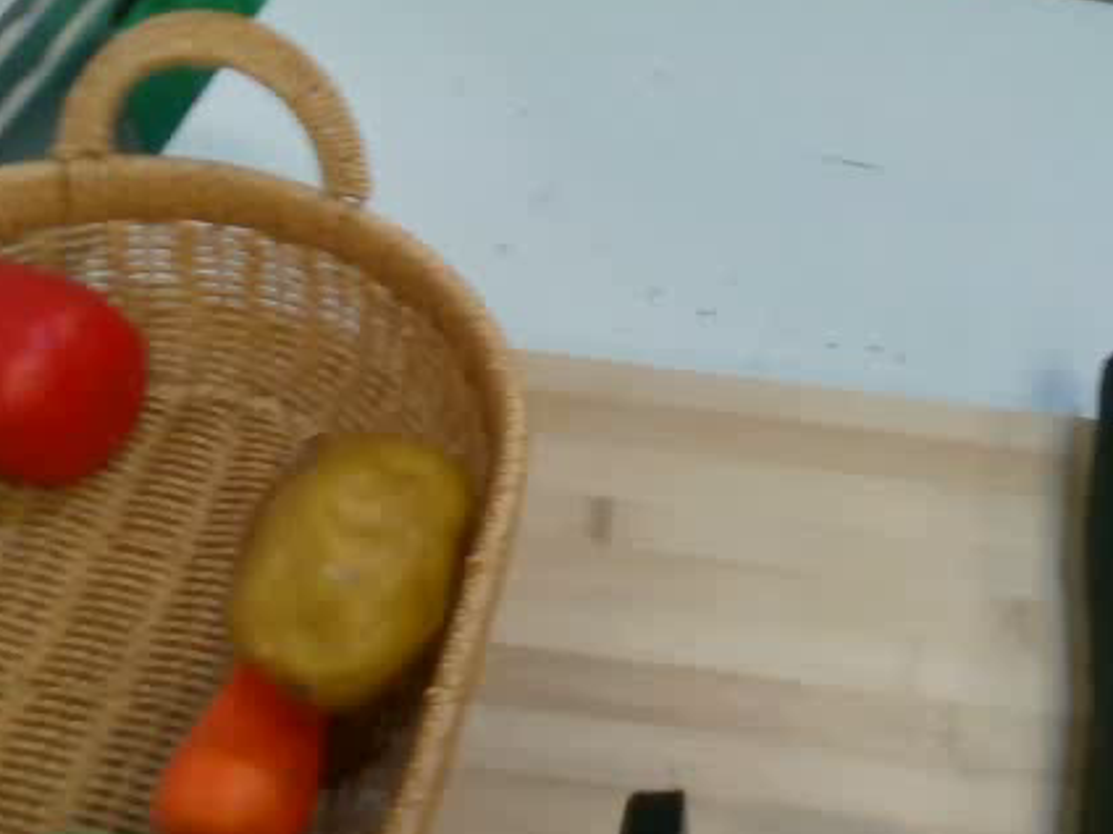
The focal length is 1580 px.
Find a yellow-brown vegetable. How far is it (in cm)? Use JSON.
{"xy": [350, 565], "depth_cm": 43.8}
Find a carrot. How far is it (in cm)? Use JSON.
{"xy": [245, 780], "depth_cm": 43.5}
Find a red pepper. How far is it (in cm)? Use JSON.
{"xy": [22, 373], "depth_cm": 49.9}
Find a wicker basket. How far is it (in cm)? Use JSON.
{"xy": [64, 651], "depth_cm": 50.9}
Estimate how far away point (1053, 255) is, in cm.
67.8
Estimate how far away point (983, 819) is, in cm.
50.4
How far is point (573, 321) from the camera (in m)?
0.64
